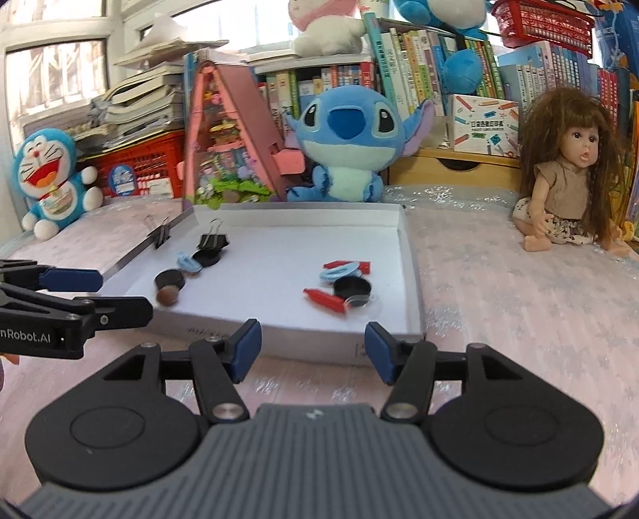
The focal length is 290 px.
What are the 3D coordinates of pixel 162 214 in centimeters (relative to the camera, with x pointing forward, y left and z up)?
(48.2, 27.4, 7.0)

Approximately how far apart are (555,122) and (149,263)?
55.2 centimetres

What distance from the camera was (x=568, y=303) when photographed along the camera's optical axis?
0.22 metres

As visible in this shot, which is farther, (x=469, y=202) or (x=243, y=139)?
(x=469, y=202)

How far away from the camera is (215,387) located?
6.4 cm

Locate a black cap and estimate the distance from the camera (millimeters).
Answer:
(350,287), 259 millimeters

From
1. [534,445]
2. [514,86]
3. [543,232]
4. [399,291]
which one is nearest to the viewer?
[534,445]

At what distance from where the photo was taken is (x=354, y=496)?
0.112 feet

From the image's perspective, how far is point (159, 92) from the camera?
1.457ft

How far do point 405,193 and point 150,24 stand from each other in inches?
35.30

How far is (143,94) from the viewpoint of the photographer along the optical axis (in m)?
0.45

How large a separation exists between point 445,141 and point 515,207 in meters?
0.16

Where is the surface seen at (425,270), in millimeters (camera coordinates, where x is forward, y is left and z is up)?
(294, -114, -17)

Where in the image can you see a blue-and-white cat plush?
(51, 180)

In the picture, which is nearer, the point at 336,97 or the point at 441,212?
the point at 336,97

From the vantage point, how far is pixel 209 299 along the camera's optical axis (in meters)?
0.27

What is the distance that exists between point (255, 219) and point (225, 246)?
2.62 inches

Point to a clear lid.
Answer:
[361, 305]

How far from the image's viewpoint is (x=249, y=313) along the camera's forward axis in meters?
0.25

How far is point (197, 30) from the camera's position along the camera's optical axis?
667 millimetres
